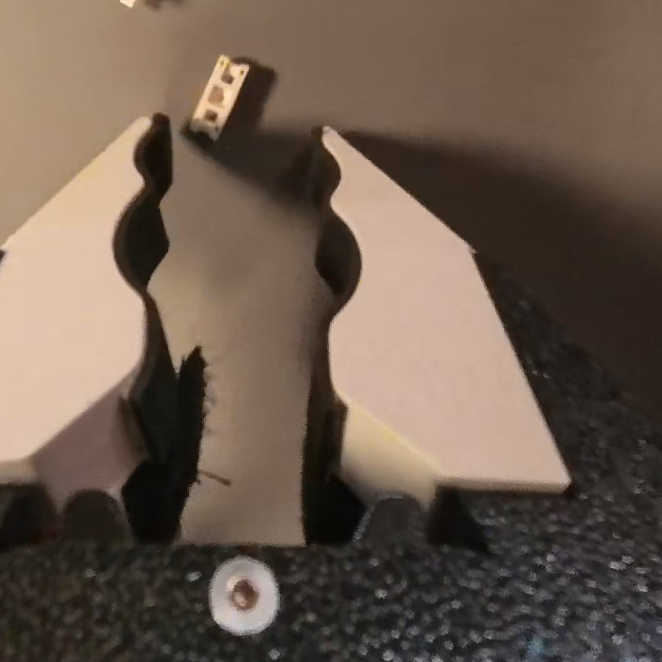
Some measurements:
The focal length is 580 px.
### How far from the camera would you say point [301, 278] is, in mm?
Approximately 162 mm.

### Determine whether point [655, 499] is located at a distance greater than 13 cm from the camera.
No.

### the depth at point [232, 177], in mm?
Approximately 151 mm.

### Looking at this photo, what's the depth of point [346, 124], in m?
Approximately 0.151 m.

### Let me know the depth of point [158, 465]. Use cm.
Approximately 16.9 cm.

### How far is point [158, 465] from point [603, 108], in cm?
Approximately 15.5 cm.

